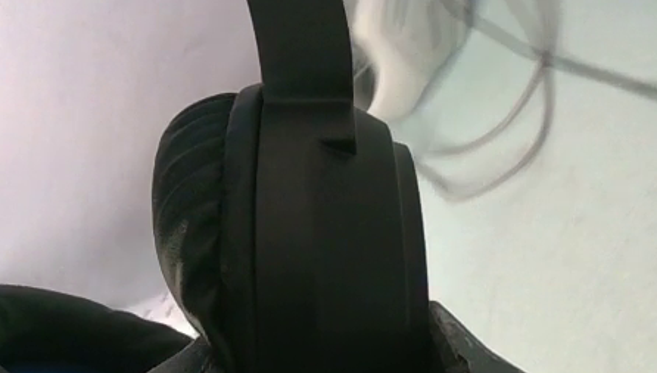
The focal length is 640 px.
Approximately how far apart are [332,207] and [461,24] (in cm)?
43.6

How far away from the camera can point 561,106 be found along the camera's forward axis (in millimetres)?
439

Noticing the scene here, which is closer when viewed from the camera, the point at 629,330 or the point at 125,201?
the point at 629,330

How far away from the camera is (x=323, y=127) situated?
0.403 ft

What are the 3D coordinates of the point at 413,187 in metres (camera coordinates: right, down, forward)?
(0.017, 0.000, 0.127)

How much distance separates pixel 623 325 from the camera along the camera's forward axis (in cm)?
38.1

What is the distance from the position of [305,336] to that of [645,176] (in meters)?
0.33

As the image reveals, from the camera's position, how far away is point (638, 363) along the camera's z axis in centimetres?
37.0

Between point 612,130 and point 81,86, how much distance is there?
0.61 m

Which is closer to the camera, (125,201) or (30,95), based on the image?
(30,95)

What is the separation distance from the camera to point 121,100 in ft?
2.64

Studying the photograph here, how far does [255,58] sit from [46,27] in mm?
253

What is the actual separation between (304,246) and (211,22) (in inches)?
29.16

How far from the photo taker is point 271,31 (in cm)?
12.6

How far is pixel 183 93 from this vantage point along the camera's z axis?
833mm

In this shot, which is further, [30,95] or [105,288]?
[105,288]

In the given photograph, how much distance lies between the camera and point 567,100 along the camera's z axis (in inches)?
17.11

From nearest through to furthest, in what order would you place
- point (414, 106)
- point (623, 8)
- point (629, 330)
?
point (629, 330), point (623, 8), point (414, 106)

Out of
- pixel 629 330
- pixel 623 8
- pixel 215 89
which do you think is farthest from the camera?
pixel 215 89

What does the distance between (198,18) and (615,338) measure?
61.3 centimetres

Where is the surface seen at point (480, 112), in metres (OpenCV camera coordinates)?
(0.122, -0.058, 0.510)

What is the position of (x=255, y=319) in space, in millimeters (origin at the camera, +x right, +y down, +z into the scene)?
(-13, 23, 108)

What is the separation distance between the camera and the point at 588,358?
0.40 metres
